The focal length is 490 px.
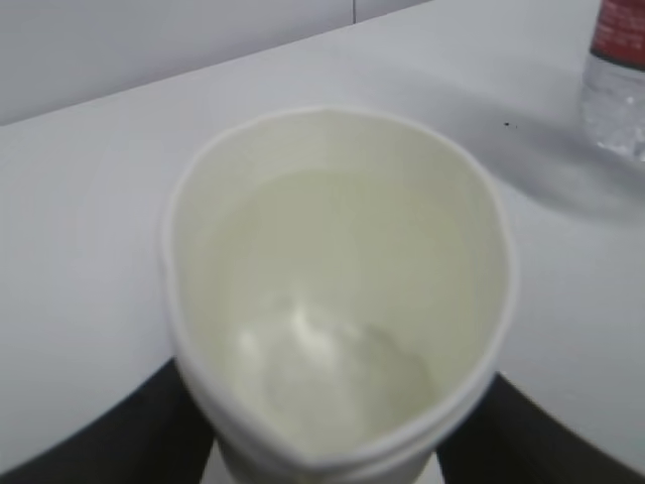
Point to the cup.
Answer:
(338,291)

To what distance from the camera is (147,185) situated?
287 mm

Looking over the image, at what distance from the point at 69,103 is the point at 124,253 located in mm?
207

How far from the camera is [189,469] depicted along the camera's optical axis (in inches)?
3.71

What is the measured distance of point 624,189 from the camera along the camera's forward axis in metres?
0.259

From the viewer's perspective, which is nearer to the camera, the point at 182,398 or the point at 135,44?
the point at 182,398

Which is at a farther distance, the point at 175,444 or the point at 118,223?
the point at 118,223

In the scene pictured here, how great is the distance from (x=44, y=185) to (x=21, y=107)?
114 mm

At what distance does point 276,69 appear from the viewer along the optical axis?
0.406 metres

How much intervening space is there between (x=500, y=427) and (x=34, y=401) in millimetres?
167

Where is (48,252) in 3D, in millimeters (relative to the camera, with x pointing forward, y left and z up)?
(244, 134, -13)

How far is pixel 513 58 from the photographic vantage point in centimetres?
38.8

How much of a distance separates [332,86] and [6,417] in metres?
0.287

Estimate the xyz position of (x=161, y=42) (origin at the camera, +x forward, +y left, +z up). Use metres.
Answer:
(0.407, 0.131, 0.149)

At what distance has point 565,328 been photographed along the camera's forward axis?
193 mm

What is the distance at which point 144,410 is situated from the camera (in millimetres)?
82

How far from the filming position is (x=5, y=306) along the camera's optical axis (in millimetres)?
218

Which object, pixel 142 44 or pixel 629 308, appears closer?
pixel 629 308
